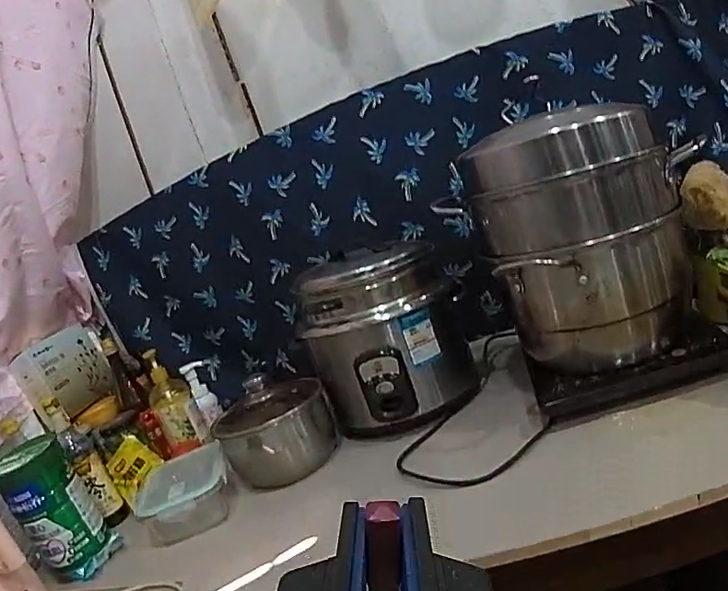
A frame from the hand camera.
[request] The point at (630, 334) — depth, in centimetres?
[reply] About 65.9 centimetres.
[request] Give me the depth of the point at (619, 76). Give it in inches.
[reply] I'd estimate 36.2 inches.
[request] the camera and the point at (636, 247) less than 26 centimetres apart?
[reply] No.
